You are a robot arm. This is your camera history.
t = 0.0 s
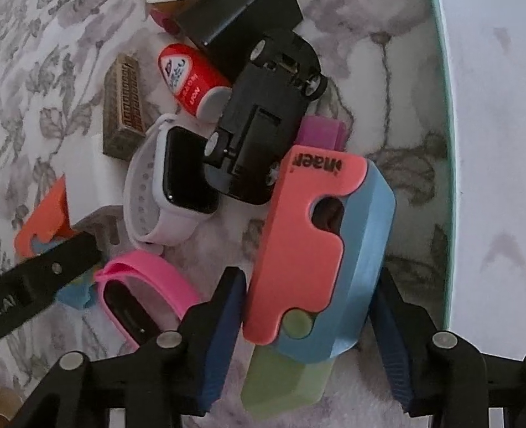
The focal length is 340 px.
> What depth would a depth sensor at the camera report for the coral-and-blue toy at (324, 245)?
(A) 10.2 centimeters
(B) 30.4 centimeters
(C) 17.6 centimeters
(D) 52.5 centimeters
A
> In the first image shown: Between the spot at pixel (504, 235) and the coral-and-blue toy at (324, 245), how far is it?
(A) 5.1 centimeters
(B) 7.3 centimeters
B
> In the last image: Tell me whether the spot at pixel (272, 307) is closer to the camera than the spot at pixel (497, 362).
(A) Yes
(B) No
B
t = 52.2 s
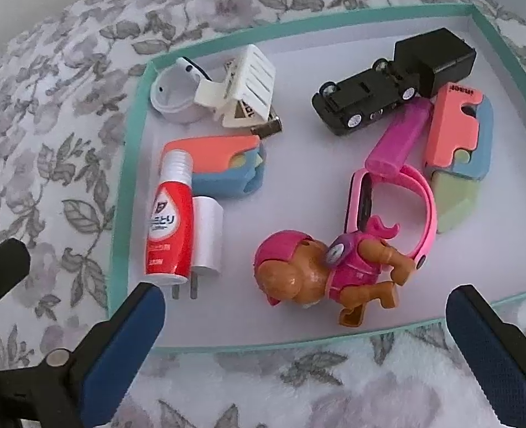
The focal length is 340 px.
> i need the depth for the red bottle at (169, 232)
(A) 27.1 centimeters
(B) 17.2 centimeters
B
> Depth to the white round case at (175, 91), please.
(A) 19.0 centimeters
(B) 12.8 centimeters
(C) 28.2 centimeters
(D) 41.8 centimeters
C
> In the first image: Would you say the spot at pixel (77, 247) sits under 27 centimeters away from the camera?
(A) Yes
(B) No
A
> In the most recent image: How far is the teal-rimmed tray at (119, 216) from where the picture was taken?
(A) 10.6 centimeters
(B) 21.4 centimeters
B
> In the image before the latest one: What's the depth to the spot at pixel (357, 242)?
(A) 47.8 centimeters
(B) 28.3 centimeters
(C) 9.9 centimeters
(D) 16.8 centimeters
C
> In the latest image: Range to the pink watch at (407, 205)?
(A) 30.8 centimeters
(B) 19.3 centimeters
B
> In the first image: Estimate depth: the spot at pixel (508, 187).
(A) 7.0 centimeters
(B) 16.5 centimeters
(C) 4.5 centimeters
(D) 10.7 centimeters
D
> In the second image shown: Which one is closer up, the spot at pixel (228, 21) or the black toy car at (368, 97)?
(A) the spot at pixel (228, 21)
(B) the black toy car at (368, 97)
B
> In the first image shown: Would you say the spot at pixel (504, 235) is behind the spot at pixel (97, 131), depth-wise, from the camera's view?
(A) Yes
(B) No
B
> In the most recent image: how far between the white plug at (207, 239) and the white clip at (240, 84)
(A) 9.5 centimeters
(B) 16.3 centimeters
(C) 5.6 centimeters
A
